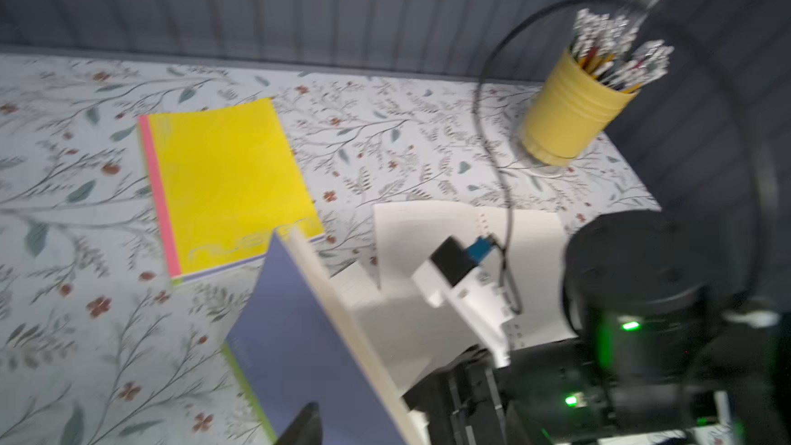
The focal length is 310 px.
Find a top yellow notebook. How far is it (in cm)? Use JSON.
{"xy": [229, 190], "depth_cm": 34.8}
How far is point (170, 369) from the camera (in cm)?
26.0
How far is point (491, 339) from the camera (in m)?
0.210
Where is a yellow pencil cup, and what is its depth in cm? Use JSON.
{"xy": [574, 106], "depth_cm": 43.0}
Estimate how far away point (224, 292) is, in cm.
30.4
